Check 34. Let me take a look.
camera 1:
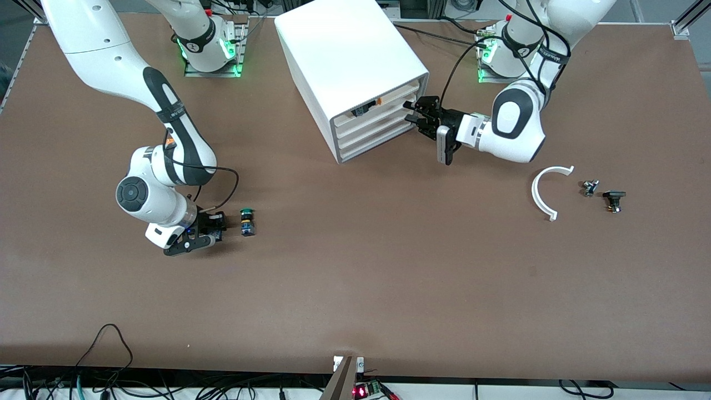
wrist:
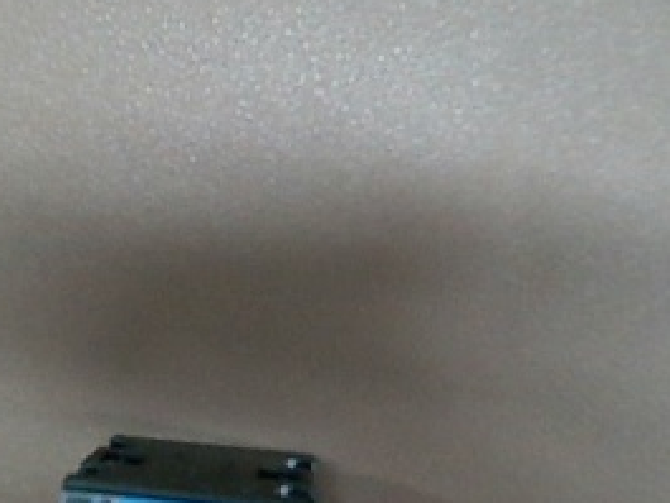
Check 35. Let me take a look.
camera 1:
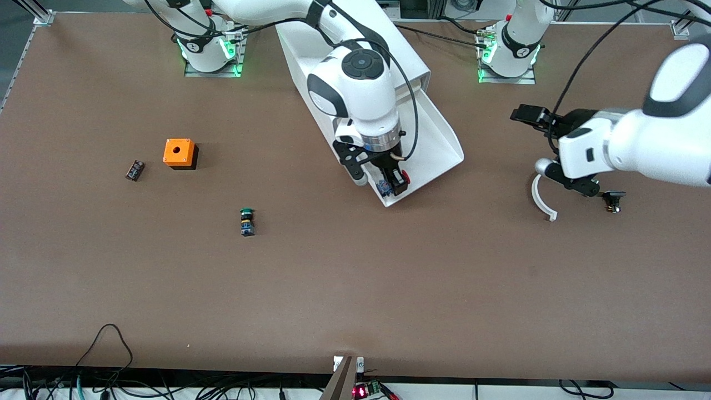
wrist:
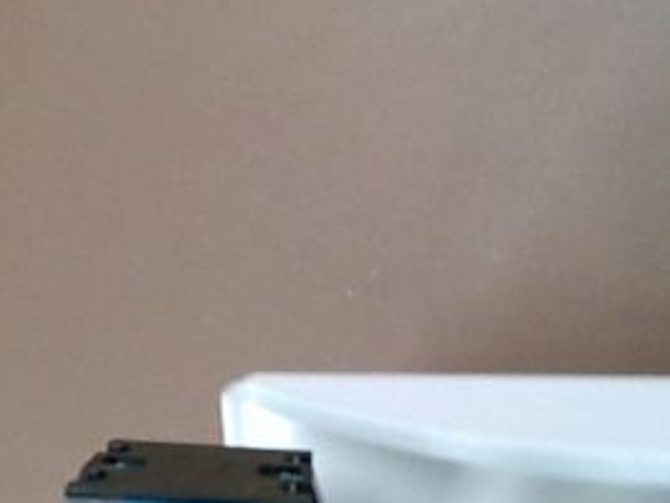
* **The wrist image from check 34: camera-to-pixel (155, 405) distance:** 15.0cm
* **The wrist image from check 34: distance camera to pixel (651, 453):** 15.1cm
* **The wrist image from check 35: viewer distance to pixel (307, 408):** 25.0cm
